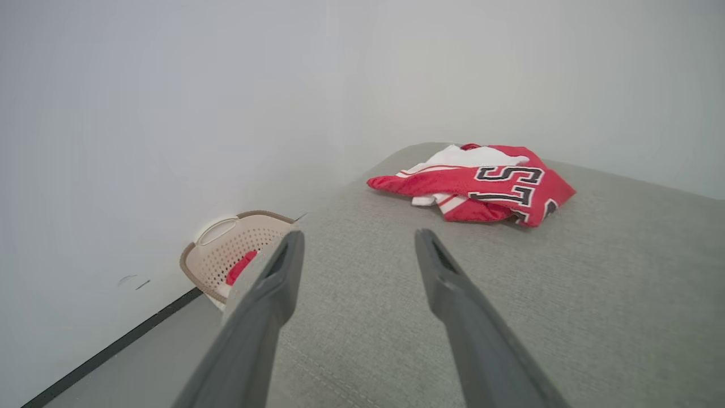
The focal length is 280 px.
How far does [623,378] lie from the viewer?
18.3 cm

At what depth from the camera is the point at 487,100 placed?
2.016 ft

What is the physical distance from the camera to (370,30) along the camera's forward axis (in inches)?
27.48

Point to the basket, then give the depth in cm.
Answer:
(226,249), 73.2 cm

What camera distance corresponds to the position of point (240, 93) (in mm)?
652

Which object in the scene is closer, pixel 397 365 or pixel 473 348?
pixel 473 348

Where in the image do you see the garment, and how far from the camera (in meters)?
(481, 183), 0.311 meters

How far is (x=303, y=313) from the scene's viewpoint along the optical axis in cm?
25.7

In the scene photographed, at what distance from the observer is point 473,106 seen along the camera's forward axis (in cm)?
63.7

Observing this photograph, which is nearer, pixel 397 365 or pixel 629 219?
pixel 397 365

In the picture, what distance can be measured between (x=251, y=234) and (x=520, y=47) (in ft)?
2.547

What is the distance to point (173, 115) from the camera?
1.839 ft

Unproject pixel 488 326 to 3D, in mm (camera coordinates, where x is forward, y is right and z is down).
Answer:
(65, 30, 30)

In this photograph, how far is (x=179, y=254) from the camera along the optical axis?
66.3cm

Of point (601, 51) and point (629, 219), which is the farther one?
point (601, 51)

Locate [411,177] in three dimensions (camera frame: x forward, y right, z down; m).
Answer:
(0.361, 0.066, -0.025)

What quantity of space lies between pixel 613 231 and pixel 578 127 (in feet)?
1.133

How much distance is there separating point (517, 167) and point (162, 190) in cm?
66.5

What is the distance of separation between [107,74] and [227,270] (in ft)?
1.650
